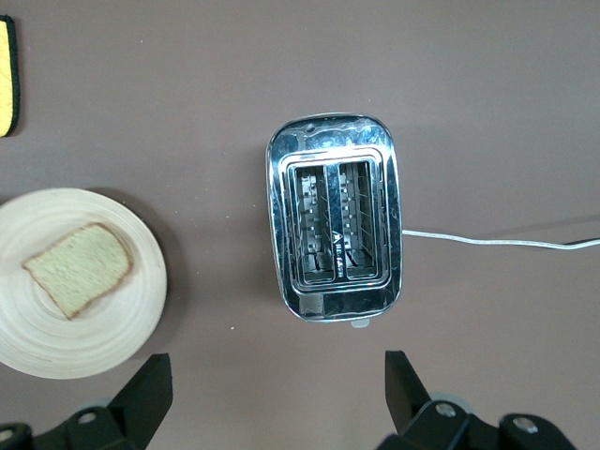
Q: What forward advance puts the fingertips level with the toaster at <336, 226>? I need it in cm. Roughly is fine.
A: 27
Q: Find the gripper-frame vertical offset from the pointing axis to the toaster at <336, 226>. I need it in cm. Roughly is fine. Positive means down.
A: -3
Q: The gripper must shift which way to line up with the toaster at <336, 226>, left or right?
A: right
